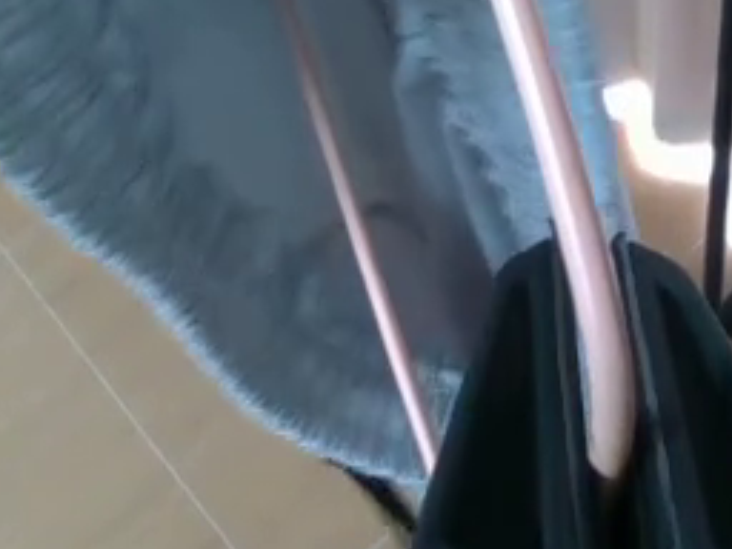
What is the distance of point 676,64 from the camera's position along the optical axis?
3.115 ft

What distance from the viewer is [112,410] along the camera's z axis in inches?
51.86

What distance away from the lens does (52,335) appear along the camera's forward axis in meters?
1.421

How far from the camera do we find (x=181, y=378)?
4.299 feet

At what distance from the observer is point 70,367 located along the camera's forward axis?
138.0 centimetres

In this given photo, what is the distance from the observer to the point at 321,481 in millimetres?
1159

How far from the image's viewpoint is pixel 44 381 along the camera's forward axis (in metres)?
1.383

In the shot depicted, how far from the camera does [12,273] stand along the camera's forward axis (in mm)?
1510
